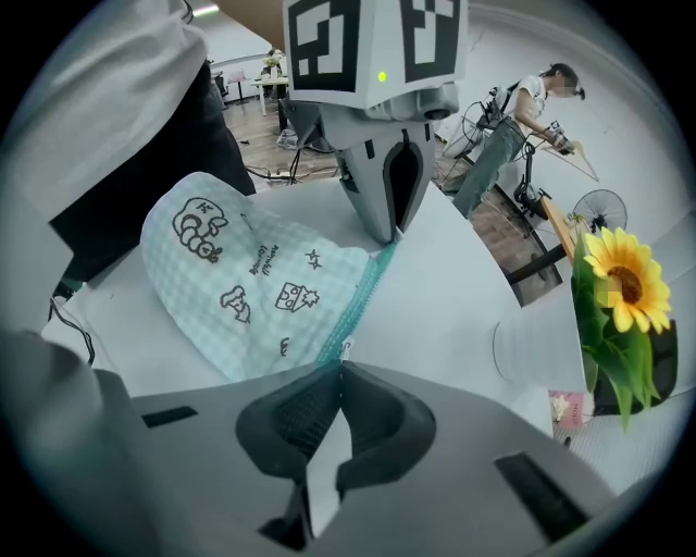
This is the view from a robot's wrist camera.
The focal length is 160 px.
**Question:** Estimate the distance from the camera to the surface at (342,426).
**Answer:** 0.098 meters

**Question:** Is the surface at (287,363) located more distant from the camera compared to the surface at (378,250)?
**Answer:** nope

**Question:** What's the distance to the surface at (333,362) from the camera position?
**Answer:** 0.111 meters

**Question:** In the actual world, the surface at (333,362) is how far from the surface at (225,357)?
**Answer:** 0.073 meters

